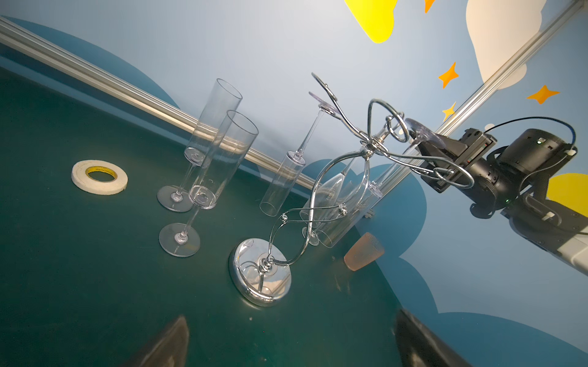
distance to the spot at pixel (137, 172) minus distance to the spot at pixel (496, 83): -31.2 cm
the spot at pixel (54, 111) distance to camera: 38.9 cm
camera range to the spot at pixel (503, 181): 32.8 cm
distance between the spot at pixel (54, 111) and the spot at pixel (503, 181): 79.8 cm
